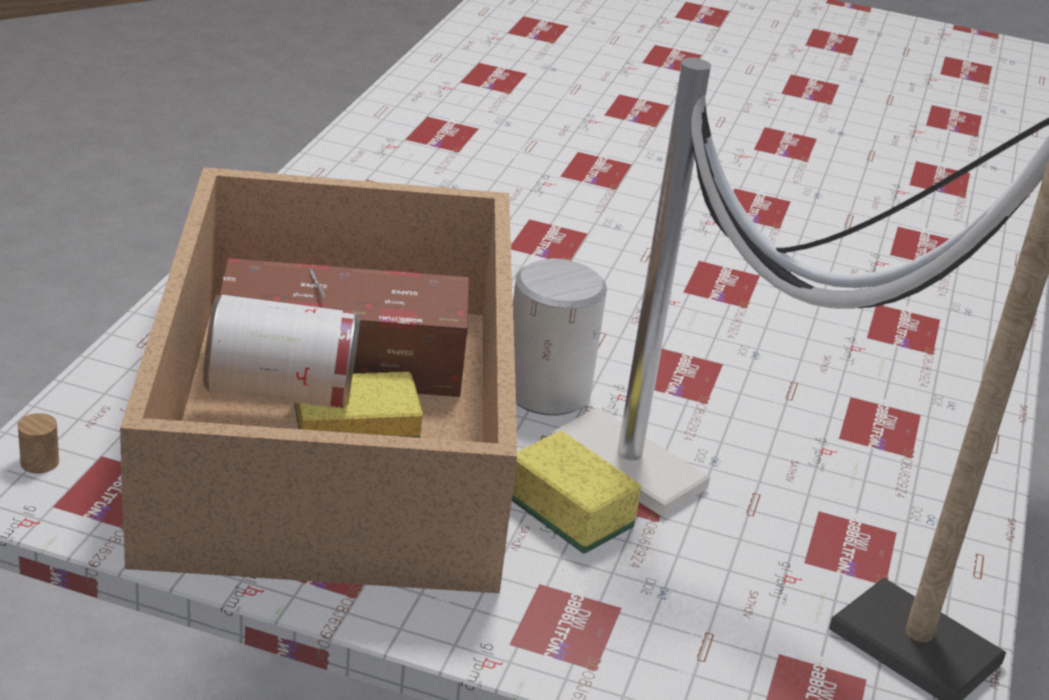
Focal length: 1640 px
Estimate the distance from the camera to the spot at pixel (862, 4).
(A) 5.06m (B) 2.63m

A

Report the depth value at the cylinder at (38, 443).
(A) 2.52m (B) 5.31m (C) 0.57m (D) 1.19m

D

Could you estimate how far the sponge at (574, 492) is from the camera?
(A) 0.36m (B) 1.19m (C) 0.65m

B

